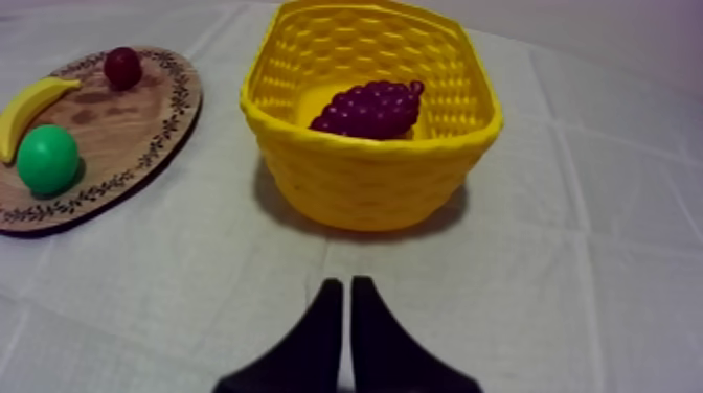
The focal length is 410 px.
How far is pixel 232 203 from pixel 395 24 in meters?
0.24

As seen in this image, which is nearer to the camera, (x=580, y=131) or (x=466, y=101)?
(x=466, y=101)

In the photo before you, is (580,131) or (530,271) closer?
(530,271)

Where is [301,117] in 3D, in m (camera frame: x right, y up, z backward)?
(-0.060, 0.079, -0.395)

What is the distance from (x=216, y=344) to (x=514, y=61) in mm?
518

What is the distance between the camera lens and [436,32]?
14.98 inches

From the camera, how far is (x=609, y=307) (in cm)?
28.6

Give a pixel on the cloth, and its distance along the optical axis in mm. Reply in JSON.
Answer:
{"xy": [586, 261], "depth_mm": 316}

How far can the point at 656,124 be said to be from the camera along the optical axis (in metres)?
0.48

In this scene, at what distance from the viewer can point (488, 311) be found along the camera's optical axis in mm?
279

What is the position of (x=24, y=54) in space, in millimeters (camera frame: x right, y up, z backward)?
(-566, 240, -476)

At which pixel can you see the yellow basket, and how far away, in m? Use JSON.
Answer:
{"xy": [366, 182], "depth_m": 0.254}

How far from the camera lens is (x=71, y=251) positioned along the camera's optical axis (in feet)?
0.90

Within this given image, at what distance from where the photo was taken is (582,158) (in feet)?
1.34

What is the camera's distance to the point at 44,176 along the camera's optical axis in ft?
0.92

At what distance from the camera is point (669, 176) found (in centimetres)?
41.0

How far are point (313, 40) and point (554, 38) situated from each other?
422 millimetres

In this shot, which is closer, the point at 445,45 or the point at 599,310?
the point at 599,310

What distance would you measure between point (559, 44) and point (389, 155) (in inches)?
20.32
